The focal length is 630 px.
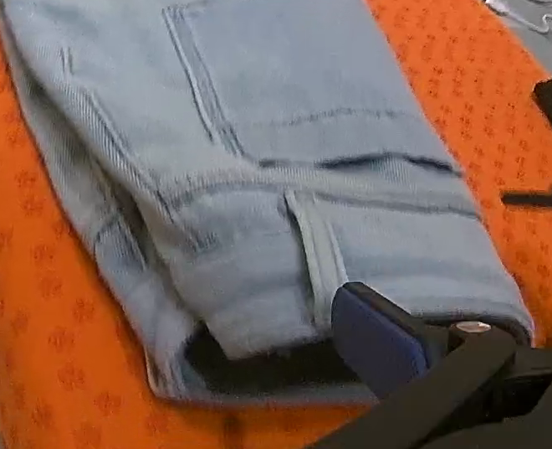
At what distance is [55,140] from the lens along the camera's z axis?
0.30 meters

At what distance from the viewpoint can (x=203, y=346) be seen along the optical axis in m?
0.26

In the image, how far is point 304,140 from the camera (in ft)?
1.01

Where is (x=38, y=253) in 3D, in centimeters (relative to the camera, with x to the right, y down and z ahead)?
(-11.4, 1.6, 28.7)

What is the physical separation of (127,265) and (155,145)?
0.06 meters

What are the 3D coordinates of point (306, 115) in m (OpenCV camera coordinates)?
(0.016, -0.056, 0.322)

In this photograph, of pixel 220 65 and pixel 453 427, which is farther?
pixel 220 65

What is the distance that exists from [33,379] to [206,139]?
13.7cm

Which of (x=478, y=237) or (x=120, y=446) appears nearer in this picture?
(x=120, y=446)

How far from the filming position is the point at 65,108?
0.965 feet

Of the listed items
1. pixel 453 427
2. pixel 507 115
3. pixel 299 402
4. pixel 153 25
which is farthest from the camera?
pixel 507 115

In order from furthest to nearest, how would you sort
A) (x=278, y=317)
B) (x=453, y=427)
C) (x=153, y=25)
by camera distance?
(x=153, y=25) → (x=278, y=317) → (x=453, y=427)

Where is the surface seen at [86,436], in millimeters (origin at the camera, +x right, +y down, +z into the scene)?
(-75, 91, 243)

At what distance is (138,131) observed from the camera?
0.924 feet

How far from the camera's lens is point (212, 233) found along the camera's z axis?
24.7 cm

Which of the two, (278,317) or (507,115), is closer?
(278,317)

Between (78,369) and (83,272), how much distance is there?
0.157 ft

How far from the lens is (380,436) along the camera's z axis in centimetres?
7.2

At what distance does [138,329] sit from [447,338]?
0.18 meters

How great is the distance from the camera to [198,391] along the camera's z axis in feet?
0.82

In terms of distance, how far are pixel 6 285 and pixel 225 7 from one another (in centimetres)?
21.8

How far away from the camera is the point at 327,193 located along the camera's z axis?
10.94 inches

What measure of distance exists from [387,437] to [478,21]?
24.15 inches
